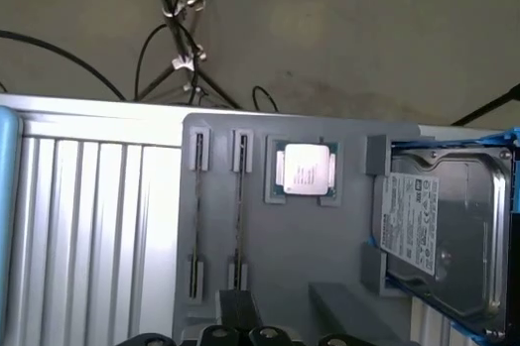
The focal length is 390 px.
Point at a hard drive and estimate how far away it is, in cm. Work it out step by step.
Position in the image: (447, 237)
Endpoints: (447, 144), (447, 316)
Apparent span = 316 - 144 = 172 px
Real span: about 10.3 cm
Distance = focal length * real span / apparent span = 390 * 10.3 / 172 = 23.4 cm
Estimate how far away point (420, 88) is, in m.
1.192
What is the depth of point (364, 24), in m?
1.195
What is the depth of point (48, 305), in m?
0.346
